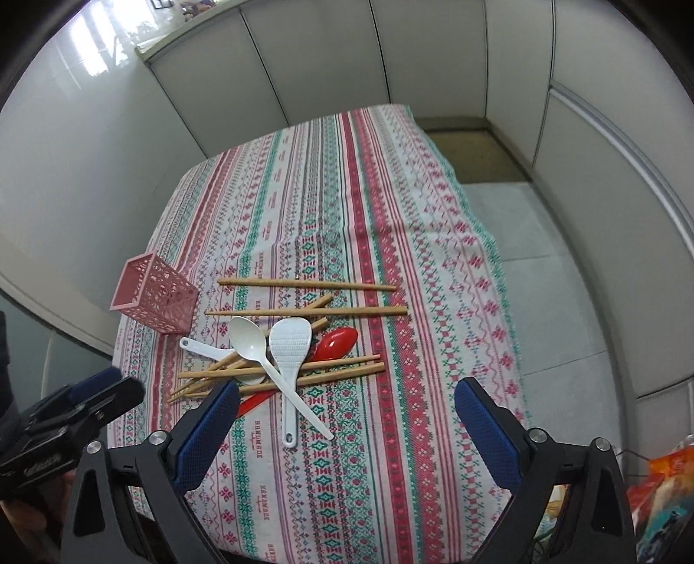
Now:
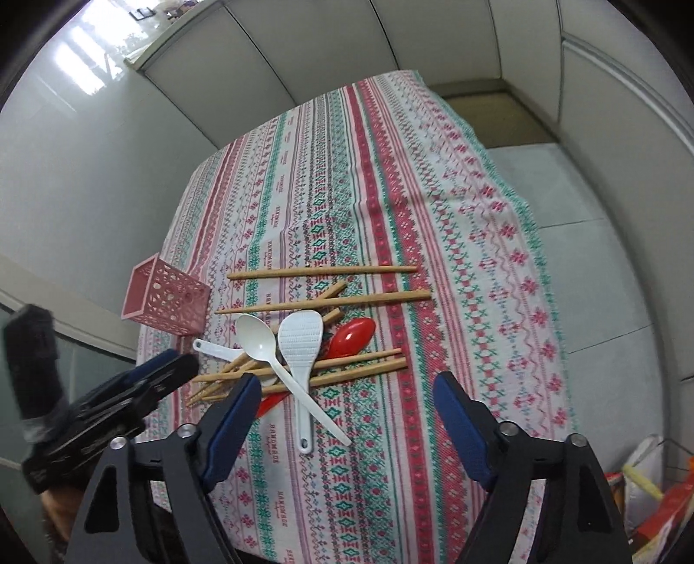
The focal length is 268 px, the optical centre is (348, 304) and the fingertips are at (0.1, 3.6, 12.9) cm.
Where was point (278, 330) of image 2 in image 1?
[269, 333]
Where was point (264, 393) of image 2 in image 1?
[250, 392]
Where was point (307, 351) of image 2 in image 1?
[296, 353]
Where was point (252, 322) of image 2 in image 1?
[244, 324]
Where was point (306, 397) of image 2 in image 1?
[293, 394]
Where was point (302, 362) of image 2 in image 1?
[291, 363]
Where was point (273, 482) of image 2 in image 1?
[255, 476]
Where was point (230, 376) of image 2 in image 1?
[217, 374]
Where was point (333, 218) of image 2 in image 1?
[323, 238]
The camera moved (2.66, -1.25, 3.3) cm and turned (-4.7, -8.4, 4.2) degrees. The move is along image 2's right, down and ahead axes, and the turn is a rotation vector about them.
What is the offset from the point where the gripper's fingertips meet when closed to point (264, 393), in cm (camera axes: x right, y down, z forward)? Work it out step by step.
Same point in image 1: (250, 392)
Lens distortion: small
Corrected for the turn = (250, 392) rotated by (4.7, 8.4, -4.2) degrees = (300, 370)
Shift in x = 300 - 264 = 36 px
Pixels from centre = 300 - 348 = -48 px
Depth = (focal length * move right - pixels from centre * move ahead) / shift = (268 * 2.66 - (-48) * 3.3) / 36 = (712.88 - (-158.4)) / 36 = 871.28 / 36 = 24.2 cm
Right of the camera ~ -8.2 cm
Down from the camera ~ 8.6 cm
Offset = (right, down, depth) - fingertips = (-8.2, 8.6, 24.2) - (0.1, 3.6, 12.9) = (-8.3, 5.0, 11.3) cm
Between the fingers? no
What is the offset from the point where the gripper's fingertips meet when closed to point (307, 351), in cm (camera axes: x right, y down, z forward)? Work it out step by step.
Same point in image 1: (296, 353)
Lens distortion: small
Corrected for the turn = (296, 353) rotated by (4.7, 8.4, -4.2) degrees = (339, 332)
Shift in x = 339 - 307 = 32 px
Pixels from centre = 339 - 348 = -9 px
Depth = (focal length * move right - pixels from centre * move ahead) / shift = (268 * 2.66 - (-9) * 3.3) / 32 = (712.88 - (-29.7)) / 32 = 742.58 / 32 = 23.2 cm
Right of the camera ~ -3.7 cm
Down from the camera ~ 4.1 cm
Offset = (right, down, depth) - fingertips = (-3.7, 4.1, 23.2) - (0.1, 3.6, 12.9) = (-3.8, 0.5, 10.3) cm
Between the fingers? no
